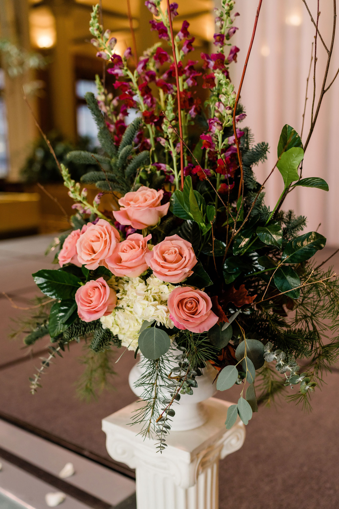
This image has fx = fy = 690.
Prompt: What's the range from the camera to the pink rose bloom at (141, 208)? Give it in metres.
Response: 1.27 metres

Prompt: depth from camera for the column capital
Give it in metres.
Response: 1.37 metres

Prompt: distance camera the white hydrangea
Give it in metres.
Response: 1.24 metres

